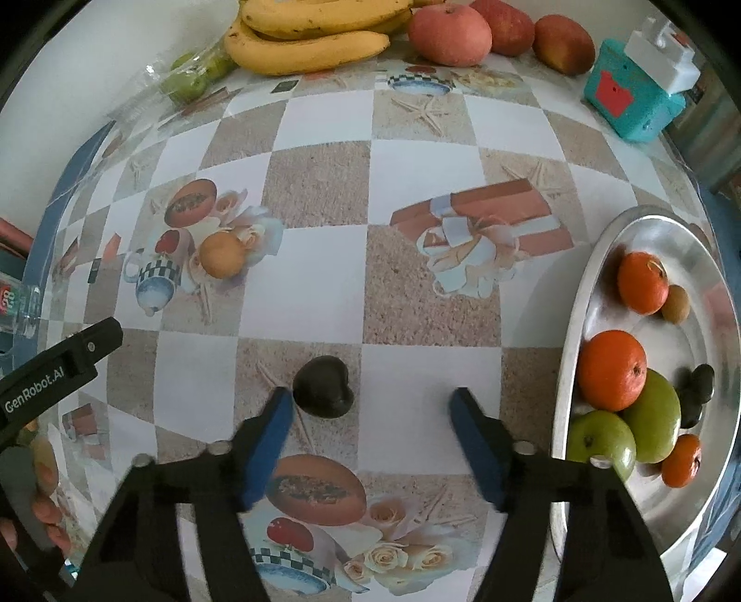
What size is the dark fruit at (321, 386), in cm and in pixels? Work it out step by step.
Real size ~ 2.7 cm
Edges: (314, 357), (329, 419)
Size in pixels = sqrt((329 - 314)**2 + (419 - 357)**2) = 64 px
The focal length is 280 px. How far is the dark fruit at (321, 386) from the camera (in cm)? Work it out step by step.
Distance from the camera = focal length * real size / size in pixels = 280 * 2.7 / 64 = 11.8 cm
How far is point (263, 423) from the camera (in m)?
0.09
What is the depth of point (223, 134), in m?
0.17
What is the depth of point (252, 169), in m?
0.16
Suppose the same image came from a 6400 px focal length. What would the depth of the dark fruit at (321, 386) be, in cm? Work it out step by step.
Distance from the camera = focal length * real size / size in pixels = 6400 * 2.7 / 64 = 270.0 cm
